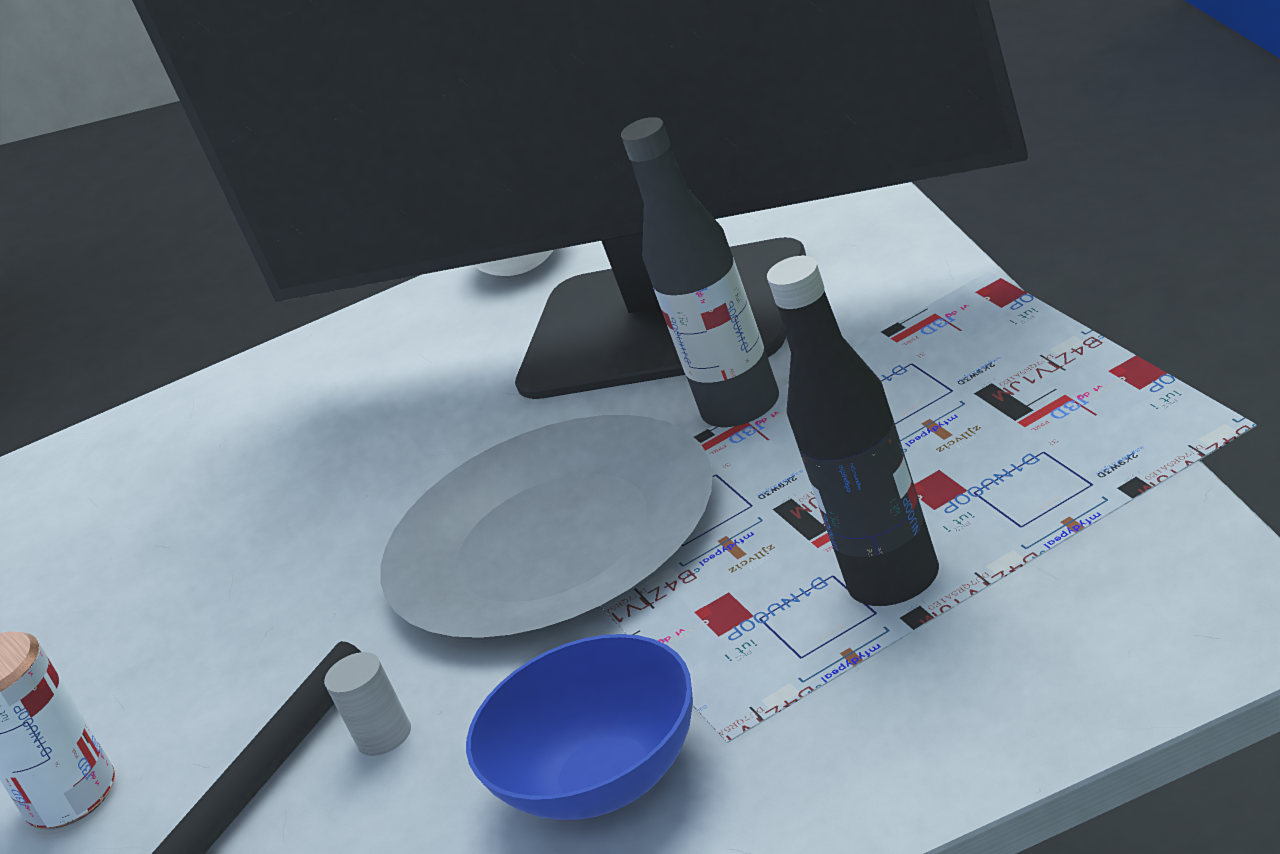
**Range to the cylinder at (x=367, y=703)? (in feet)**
Its depth is about 4.7ft.

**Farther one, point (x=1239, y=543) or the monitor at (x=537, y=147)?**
The monitor at (x=537, y=147) is further.

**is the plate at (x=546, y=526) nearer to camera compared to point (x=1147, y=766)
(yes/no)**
no

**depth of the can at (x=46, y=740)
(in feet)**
Roughly 4.8ft from the viewpoint.

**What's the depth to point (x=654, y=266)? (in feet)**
Depth: 5.1ft.

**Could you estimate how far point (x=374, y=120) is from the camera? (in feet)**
It's roughly 5.6ft from the lens.

